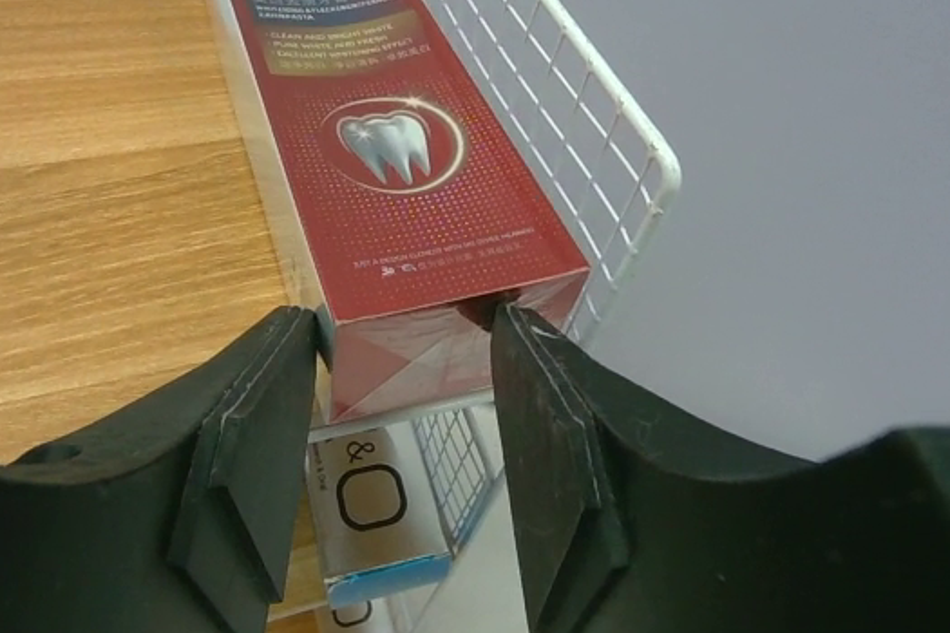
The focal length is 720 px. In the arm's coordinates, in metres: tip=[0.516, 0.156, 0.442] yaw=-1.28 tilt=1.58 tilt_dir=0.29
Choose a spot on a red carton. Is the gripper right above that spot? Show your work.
Red carton: at (411, 219)
Going straight down, the gripper lands at: (391, 311)
Gap right in the picture: about 0.003 m
Gap up in the picture: about 0.013 m
Picture right, in the arm's axes = (cos(yaw), sin(yaw)) = (cos(-1.28), sin(-1.28)) = (0.287, -0.958)
Picture up, in the arm's axes = (-sin(yaw), cos(yaw)) = (0.958, 0.287)
Move = gap right * picture right + gap up * picture up = 0.003 * (0.287, -0.958) + 0.013 * (0.958, 0.287) = (0.013, 0.001) m
Goal = tip + move = (0.516, 0.156) + (0.013, 0.001) = (0.529, 0.157) m
Distance to move = sqrt(0.013^2 + 0.001^2) = 0.013 m
Lined up (within 0.02 m)? 0.013 < 0.02, so yes
